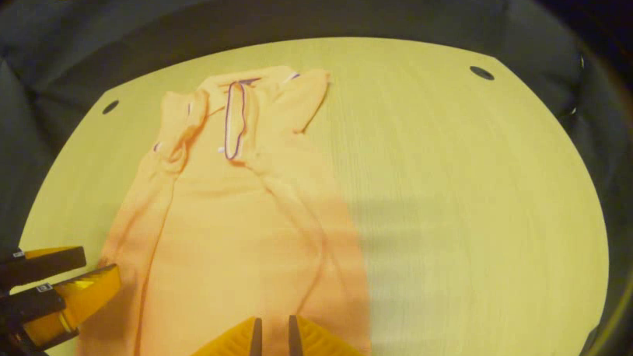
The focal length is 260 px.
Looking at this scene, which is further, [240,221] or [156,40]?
[156,40]

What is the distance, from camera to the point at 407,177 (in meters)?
0.24

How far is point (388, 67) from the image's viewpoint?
38.9cm

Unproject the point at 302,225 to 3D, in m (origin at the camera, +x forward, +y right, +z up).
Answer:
(0.203, -0.011, -0.044)

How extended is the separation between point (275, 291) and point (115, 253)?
19.1 cm

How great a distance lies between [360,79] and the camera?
1.188 feet

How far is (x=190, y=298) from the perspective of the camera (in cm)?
17.5

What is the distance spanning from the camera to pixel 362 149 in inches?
10.41

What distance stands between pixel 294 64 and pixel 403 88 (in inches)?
7.92

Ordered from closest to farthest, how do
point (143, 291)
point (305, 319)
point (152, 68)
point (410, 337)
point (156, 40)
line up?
1. point (305, 319)
2. point (410, 337)
3. point (143, 291)
4. point (156, 40)
5. point (152, 68)

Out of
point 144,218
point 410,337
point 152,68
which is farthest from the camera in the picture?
point 152,68

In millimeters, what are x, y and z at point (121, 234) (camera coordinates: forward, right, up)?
(208, -216, -64)

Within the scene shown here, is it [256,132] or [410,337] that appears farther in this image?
[256,132]

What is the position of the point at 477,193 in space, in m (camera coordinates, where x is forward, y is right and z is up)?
(0.221, 0.171, -0.010)

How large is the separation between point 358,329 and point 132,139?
0.43m

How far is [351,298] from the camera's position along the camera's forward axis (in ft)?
0.56

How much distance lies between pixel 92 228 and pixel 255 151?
0.830 ft

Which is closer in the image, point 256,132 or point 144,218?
point 144,218

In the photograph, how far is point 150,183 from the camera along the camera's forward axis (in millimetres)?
244

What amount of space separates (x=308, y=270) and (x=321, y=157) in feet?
0.40

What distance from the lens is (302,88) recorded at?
32.3cm

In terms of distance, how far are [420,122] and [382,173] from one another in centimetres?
11.2

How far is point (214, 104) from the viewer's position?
0.34m
